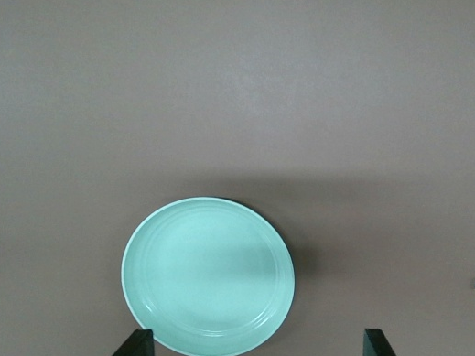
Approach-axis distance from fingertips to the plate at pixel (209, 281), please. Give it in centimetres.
About 25.9 centimetres.
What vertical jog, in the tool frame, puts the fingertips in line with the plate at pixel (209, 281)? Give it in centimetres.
You'd move 5.6 centimetres down.
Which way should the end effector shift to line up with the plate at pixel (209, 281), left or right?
Left, judging by the image.
